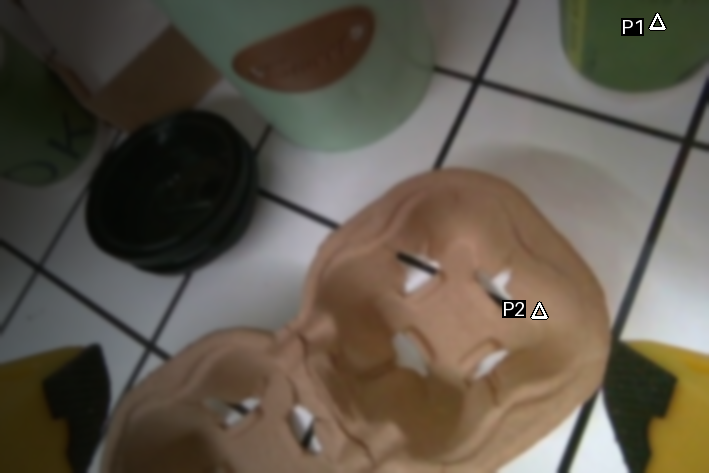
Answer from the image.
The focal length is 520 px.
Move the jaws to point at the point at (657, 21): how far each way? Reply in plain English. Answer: Move 104 millimeters right and 44 millimeters up.
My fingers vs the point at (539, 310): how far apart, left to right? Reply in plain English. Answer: Something like 77 millimeters right.
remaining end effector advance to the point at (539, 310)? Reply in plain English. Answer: 95 millimeters more.
